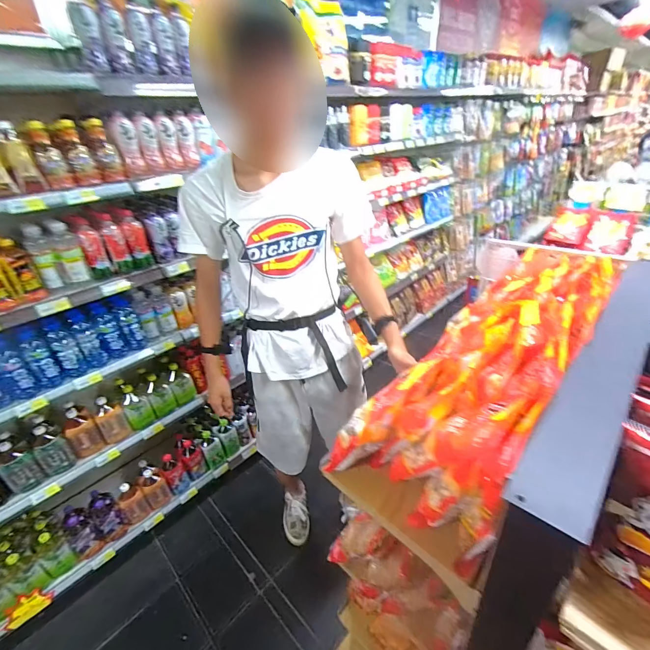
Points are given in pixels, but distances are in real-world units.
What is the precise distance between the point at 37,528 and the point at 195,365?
88.1 centimetres

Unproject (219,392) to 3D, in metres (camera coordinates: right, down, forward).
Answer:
(-0.351, 0.226, 1.121)

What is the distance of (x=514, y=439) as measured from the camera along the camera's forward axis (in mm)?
365

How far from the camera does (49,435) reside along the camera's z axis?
1237mm

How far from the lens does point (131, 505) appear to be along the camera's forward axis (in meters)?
1.507

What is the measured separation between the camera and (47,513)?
142.1 centimetres

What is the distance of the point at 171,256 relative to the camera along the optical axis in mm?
1345

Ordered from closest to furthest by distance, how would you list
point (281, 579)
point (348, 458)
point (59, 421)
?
point (348, 458) < point (59, 421) < point (281, 579)

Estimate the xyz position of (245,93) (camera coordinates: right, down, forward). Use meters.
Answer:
(-0.188, -0.550, 0.798)

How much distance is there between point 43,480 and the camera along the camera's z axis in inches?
49.94

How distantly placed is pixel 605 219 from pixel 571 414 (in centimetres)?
172.5

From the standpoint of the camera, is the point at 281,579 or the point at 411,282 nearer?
the point at 281,579

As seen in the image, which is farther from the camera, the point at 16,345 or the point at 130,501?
the point at 130,501

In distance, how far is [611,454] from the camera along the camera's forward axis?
323 millimetres

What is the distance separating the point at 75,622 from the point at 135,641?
10.09 inches

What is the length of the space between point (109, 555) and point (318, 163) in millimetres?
1803

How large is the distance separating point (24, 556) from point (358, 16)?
316.0 centimetres

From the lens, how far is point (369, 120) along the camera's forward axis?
6.396ft

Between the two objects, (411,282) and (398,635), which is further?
(411,282)

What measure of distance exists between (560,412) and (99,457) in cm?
159.4

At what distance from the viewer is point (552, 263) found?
0.898 metres

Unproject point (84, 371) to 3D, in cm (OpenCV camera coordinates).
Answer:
(-89.2, 17.4, 125.0)

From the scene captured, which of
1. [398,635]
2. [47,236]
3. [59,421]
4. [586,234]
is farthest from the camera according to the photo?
[586,234]
